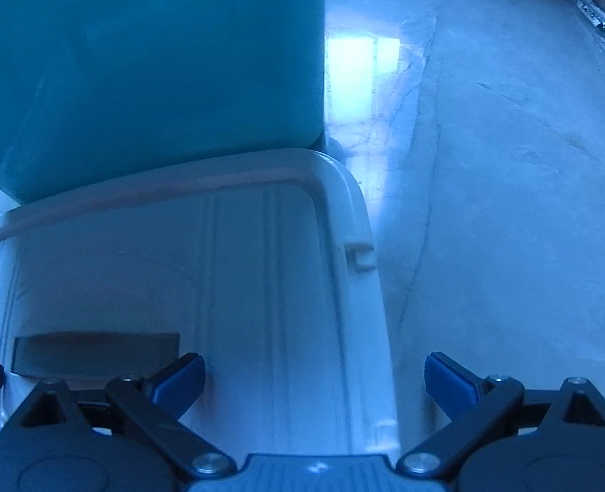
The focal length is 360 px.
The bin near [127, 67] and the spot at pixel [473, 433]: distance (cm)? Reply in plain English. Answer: Around 18.9 cm.
